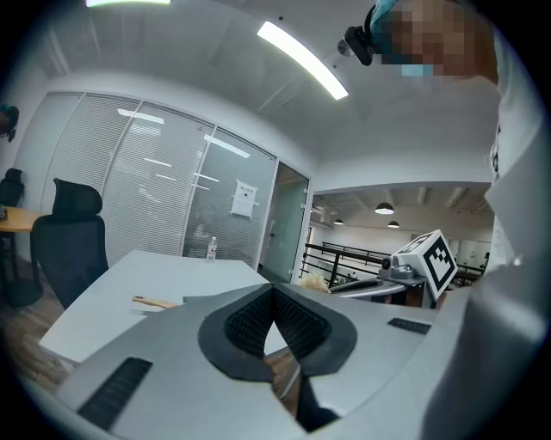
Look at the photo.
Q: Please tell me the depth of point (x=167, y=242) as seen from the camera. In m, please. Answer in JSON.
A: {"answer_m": 1.11}
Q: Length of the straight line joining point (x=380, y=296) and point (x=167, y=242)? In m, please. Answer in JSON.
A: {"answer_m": 1.57}
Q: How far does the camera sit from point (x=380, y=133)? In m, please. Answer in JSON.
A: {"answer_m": 1.48}
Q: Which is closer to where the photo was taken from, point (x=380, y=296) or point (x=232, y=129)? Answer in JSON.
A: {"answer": "point (x=380, y=296)"}
